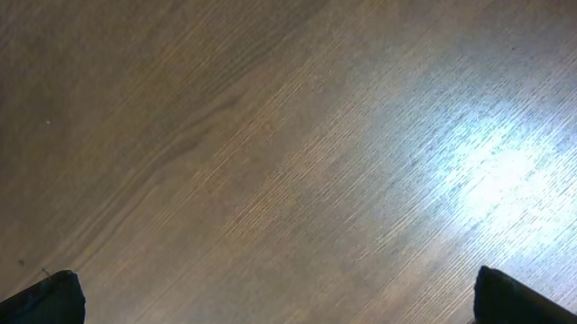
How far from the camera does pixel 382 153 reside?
1.130 ft

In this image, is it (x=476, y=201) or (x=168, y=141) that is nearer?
(x=168, y=141)

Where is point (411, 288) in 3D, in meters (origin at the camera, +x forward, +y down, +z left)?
(0.369, 0.119, -0.116)

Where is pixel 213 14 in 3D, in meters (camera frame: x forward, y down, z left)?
(0.311, -0.123, 0.063)

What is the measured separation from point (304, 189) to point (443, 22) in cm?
18.6

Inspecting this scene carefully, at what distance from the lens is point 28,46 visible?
11.86 inches

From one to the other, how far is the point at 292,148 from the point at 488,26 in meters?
0.199

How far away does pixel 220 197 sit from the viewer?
0.337 meters

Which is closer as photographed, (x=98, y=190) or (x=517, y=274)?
(x=98, y=190)

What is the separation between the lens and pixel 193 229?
0.340 meters

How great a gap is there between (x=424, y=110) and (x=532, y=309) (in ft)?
0.929

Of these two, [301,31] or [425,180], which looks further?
[425,180]

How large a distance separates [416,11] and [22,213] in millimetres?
386

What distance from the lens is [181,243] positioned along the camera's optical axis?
0.341m

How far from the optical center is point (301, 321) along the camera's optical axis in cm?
36.4

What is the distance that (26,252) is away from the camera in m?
0.329

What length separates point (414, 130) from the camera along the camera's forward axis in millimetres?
344

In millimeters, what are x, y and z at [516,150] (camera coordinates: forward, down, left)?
(355, -10, -205)

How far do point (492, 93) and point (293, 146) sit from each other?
182 millimetres

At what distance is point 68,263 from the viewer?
1.096ft

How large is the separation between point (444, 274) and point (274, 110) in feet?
0.728
